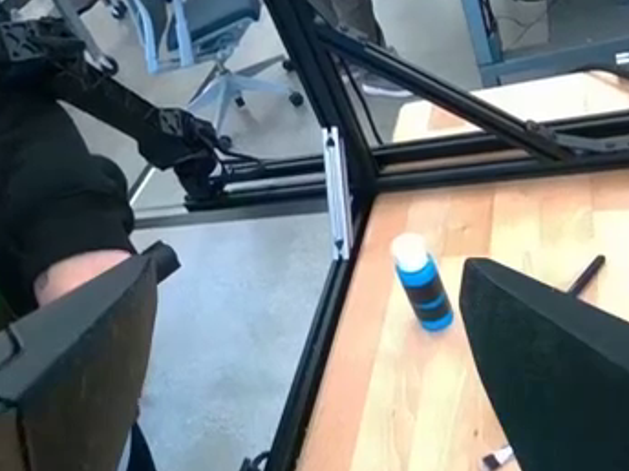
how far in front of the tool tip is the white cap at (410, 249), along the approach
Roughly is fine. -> 0.36 m.
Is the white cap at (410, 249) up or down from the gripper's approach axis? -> Down.
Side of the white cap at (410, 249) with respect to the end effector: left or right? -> Right.
